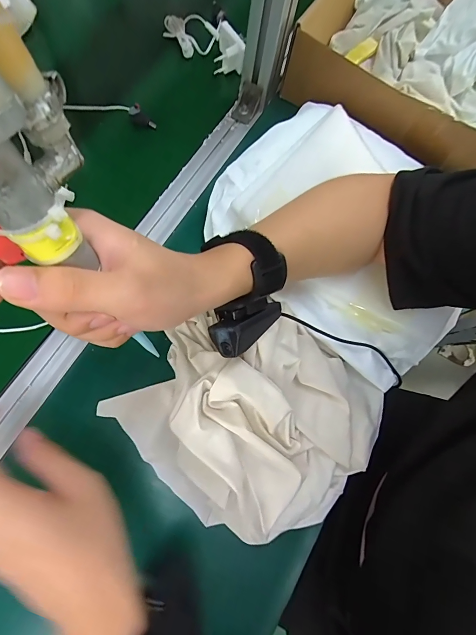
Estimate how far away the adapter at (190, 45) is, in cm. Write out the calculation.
Edge pixels: (162, 35), (244, 52)
Actual size ≈ 12.3 cm
Size in pixels = √((244 − 162)² + (52 − 35)²) = 84 px
Focal length ≈ 330 px
Distance from the camera = focal length × actual size ÷ size in pixels = 330 × 12.3 ÷ 84 = 48.3 cm
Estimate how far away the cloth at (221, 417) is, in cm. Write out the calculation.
Edge pixels: (166, 333), (337, 498)
Actual size ≈ 22.7 cm
Size in pixels = √((337 − 166)² + (498 − 333)²) = 238 px
Distance from the camera = focal length × actual size ÷ size in pixels = 330 × 22.7 ÷ 238 = 31.5 cm
